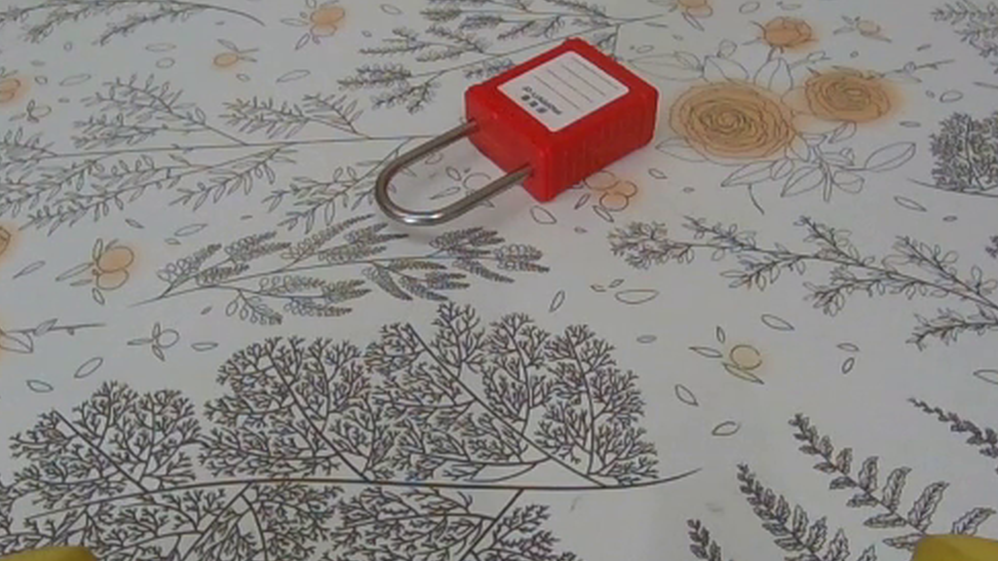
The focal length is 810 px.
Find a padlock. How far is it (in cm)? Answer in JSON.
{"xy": [561, 116], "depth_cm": 23.2}
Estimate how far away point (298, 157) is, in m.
0.256
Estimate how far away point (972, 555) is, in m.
0.082
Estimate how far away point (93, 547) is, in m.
0.174
